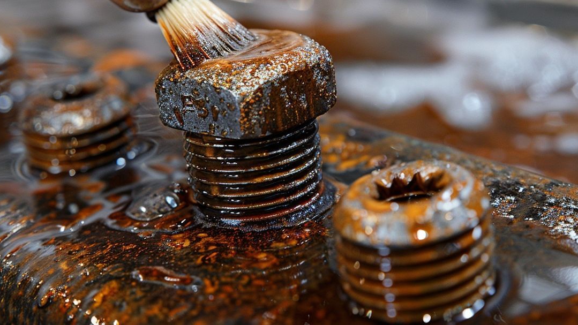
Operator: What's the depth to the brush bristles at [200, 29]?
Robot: about 213mm
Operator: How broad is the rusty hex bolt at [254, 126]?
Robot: about 38mm
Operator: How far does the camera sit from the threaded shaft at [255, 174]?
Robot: about 199mm
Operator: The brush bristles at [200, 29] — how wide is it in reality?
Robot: about 15mm
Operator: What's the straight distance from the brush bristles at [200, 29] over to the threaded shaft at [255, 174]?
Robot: about 35mm
